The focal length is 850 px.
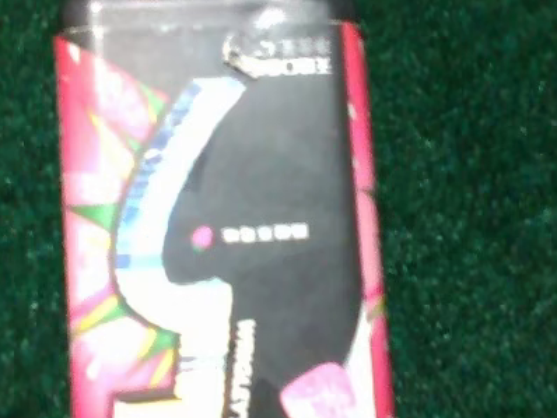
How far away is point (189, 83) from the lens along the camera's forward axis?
4.35 inches

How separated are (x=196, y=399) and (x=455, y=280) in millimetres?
66

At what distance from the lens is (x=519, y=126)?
0.159 meters

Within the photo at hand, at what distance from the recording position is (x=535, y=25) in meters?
0.161

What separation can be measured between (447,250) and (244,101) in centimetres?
6.1

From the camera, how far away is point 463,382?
15.4 centimetres

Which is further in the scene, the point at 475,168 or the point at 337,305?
the point at 475,168

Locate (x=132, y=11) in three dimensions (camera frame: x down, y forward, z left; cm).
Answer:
(-2.6, 11.1, 1.9)

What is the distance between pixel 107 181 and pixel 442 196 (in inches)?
2.79

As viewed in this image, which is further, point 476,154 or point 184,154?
point 476,154

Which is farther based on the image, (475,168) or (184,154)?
(475,168)

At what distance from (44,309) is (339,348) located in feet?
0.199

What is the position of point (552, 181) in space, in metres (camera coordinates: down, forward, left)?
(-0.005, 0.159, -0.051)

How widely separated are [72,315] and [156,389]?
14mm

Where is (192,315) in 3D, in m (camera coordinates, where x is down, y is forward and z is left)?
(0.013, 0.108, 0.011)

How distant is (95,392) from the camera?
10.7 cm

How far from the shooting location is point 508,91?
0.160m

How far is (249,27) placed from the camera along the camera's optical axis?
0.112m

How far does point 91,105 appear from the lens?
4.30 inches

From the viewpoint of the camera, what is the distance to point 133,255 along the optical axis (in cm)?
10.8
